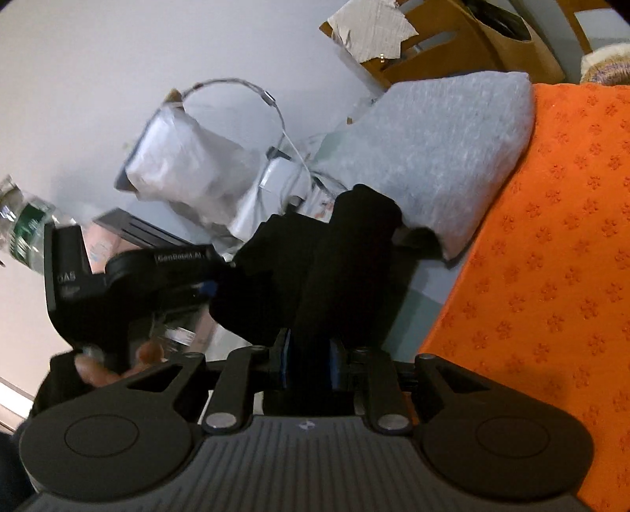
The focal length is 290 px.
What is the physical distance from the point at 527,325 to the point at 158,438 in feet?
0.527

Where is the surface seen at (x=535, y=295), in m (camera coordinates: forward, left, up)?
(0.120, -0.119, -0.016)

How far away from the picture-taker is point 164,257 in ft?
0.526

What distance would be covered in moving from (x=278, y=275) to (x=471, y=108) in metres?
0.186

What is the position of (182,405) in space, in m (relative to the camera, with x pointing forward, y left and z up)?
(0.063, 0.032, -0.036)

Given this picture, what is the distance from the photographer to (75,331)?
141 millimetres

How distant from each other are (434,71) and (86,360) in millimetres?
902

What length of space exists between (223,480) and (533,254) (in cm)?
17.1

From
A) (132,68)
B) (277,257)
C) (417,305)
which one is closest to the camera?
(417,305)

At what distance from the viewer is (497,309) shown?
5.46 inches

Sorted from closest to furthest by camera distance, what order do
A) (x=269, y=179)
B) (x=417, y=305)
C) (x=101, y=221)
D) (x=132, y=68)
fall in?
(x=417, y=305) < (x=269, y=179) < (x=101, y=221) < (x=132, y=68)

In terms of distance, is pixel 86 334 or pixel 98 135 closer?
pixel 86 334

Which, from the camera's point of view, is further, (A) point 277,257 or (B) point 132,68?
(B) point 132,68

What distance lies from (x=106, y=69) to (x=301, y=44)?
0.569 metres

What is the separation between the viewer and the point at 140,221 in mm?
636

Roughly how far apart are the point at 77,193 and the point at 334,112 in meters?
0.758

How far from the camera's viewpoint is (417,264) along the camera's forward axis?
0.211 metres

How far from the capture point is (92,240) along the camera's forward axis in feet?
1.482

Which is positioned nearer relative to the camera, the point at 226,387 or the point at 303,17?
the point at 226,387

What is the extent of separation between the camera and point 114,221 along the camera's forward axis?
52.3 cm

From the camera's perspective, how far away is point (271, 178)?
0.406m

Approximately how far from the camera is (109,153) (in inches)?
23.14

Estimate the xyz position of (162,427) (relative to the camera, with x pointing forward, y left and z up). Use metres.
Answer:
(0.049, 0.031, -0.034)
